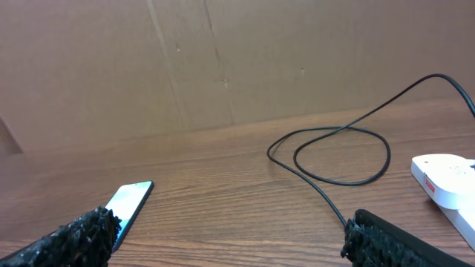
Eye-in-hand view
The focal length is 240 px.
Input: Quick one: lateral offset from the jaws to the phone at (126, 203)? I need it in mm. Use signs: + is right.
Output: -194
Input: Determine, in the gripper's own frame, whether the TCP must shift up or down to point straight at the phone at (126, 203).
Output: down
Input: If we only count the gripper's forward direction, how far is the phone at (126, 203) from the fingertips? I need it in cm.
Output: 26.1
